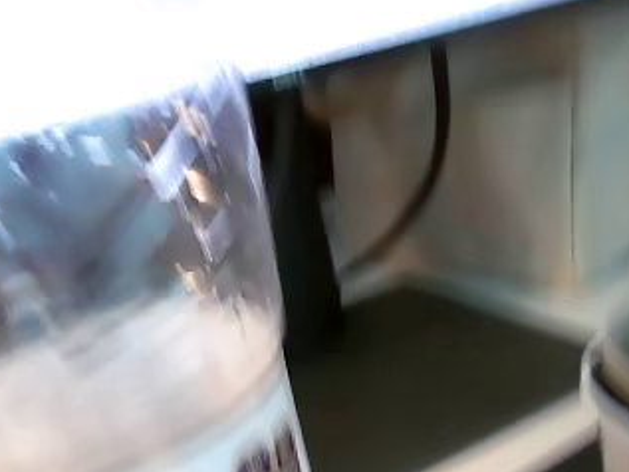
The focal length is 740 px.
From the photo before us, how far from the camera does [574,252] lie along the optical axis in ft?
1.09

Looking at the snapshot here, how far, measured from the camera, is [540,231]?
13.37 inches

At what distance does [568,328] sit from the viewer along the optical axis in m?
0.31

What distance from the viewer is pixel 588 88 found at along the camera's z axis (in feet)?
1.03

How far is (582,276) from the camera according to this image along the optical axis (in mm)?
337

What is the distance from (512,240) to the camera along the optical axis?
351mm

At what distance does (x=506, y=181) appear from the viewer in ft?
1.12

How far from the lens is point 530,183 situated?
0.34m
